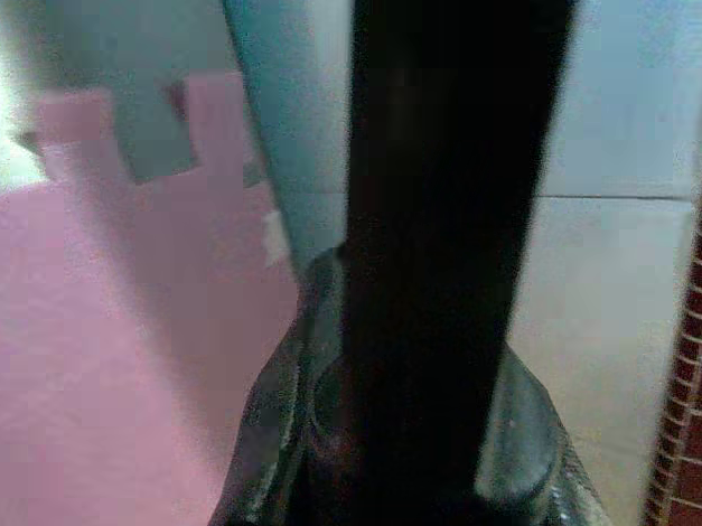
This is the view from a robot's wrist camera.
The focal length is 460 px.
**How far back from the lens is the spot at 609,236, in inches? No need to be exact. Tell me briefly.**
In camera coordinates, the spot at 609,236 has a depth of 13 inches.

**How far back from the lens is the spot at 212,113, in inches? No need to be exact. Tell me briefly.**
In camera coordinates, the spot at 212,113 has a depth of 11 inches.

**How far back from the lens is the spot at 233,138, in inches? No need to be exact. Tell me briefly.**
In camera coordinates, the spot at 233,138 has a depth of 12 inches.

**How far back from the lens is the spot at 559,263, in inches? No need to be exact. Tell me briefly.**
In camera coordinates, the spot at 559,263 has a depth of 14 inches.

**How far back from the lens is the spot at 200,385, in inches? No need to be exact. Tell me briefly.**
In camera coordinates, the spot at 200,385 has a depth of 11 inches.

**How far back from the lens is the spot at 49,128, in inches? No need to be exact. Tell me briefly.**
In camera coordinates, the spot at 49,128 has a depth of 8 inches.

